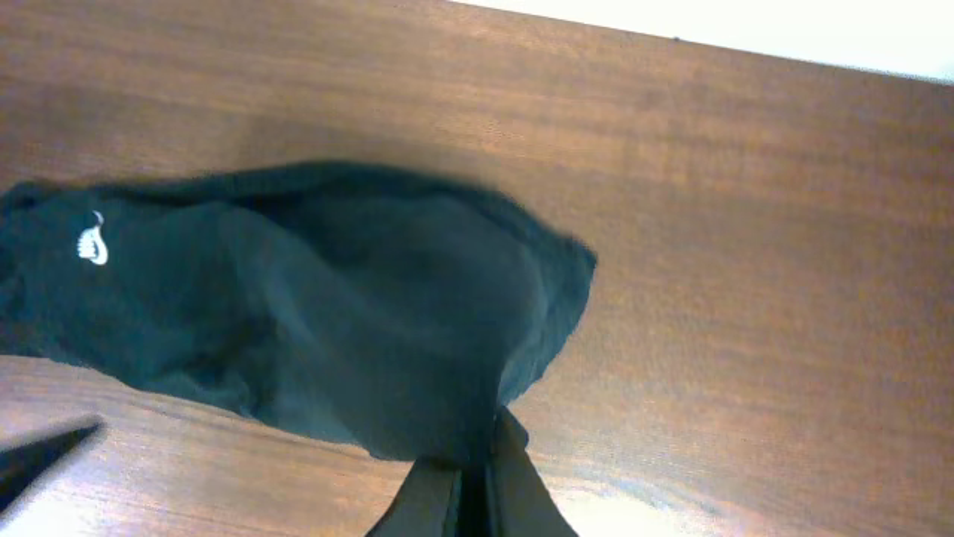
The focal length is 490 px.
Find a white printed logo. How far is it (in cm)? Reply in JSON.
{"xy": [91, 246], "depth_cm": 39.4}
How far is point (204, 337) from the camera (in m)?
0.387
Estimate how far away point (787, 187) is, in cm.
44.2
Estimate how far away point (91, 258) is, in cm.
39.2
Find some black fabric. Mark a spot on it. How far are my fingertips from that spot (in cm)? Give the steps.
Where the fingertips would meet: pixel (471, 444), depth: about 9.5 cm
Black fabric: pixel (343, 299), depth: about 38.8 cm
Forward = object depth - fingertip depth = 38.8 - 9.5 = 29.3 cm
Right of the fingertips: about -10.3 cm
Down from the fingertips: about -0.9 cm
Total distance = sqrt(forward^2 + right^2 + down^2) = sqrt(29.3^2 + (-10.3)^2 + (-0.9)^2) = 31.1 cm
